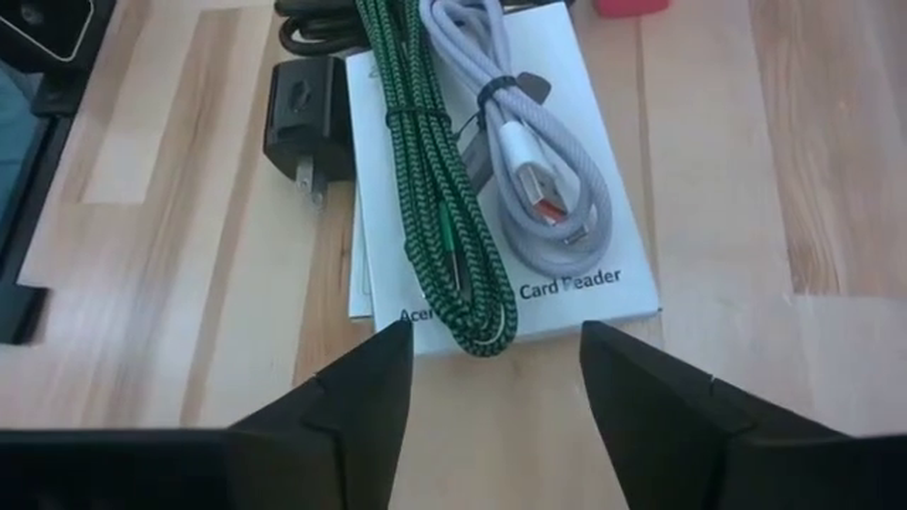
Find the white printed card in the camera frame (x right, y down, z forward) and report its coordinates in metres. (0.051, 0.002, 0.138)
